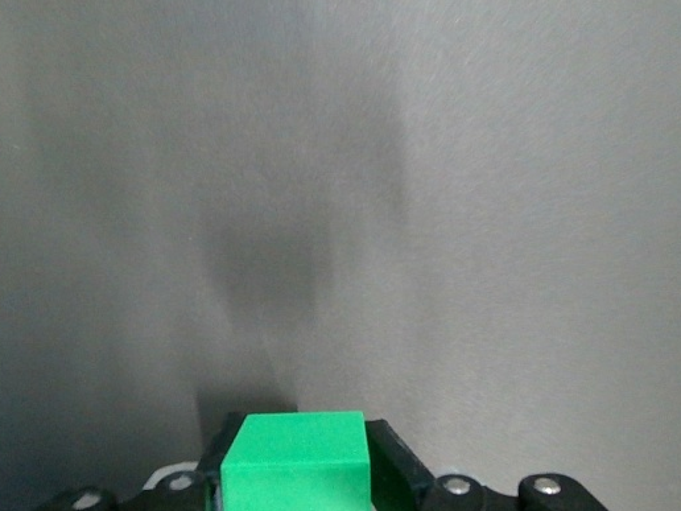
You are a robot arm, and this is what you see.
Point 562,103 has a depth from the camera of 201 mm.
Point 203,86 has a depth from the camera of 203 mm.
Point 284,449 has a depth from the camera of 126 mm.
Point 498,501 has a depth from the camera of 108 mm.
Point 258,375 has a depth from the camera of 222 mm.
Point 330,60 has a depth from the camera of 200 mm.
